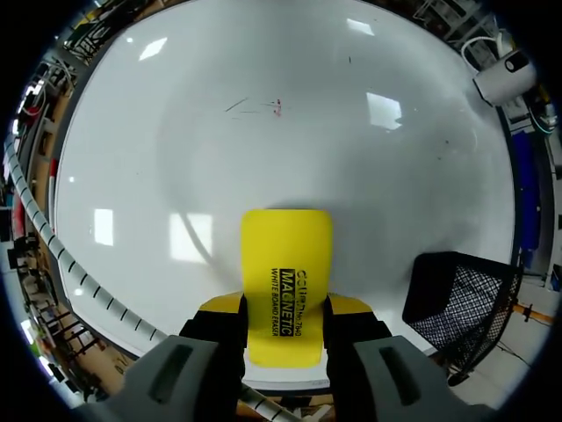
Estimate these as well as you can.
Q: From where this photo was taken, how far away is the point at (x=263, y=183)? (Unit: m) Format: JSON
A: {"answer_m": 0.130}
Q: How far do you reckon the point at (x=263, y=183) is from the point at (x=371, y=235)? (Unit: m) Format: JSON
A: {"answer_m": 0.092}
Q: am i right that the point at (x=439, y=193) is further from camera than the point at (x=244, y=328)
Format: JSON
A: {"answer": true}
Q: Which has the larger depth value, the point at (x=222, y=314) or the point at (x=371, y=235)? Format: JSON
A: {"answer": "point at (x=371, y=235)"}
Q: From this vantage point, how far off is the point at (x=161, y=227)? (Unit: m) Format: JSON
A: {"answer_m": 0.127}
